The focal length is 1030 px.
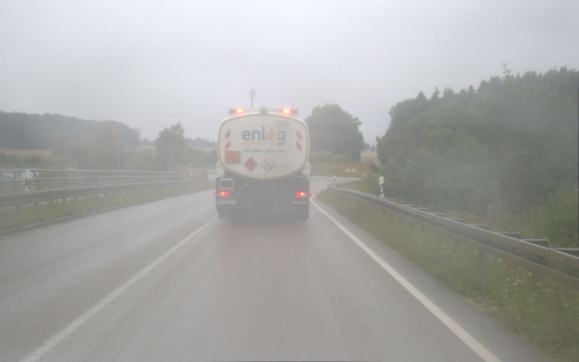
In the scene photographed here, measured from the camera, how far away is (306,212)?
1037 inches

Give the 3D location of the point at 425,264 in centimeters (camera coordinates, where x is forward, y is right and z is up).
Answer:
(1611, 216, -135)

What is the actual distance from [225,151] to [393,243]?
7.29m

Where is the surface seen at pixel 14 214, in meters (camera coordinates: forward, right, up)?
(25.11, -6.64, -0.91)

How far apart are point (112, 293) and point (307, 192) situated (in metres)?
14.3

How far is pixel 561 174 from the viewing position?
34.2 meters

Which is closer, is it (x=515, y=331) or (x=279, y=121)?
(x=515, y=331)

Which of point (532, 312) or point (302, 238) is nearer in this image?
point (532, 312)

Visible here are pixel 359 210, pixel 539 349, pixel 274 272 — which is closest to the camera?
pixel 539 349

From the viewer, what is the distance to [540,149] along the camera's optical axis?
32.8m

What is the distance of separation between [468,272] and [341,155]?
12467 mm

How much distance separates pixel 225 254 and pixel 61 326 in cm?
1681

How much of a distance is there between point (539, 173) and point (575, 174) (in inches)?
98.4

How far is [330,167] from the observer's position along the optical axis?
86.4ft

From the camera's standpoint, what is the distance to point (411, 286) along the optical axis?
43.7ft

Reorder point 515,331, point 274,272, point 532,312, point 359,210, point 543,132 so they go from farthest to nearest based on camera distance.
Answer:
point 543,132 → point 359,210 → point 274,272 → point 532,312 → point 515,331

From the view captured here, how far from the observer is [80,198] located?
1368 inches

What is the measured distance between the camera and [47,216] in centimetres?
2629

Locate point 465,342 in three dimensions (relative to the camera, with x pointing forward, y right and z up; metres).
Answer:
(9.00, 1.55, -1.43)

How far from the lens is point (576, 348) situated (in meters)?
8.79

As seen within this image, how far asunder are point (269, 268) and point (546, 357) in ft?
59.0

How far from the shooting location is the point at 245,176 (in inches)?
1034

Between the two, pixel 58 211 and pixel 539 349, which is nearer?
pixel 539 349
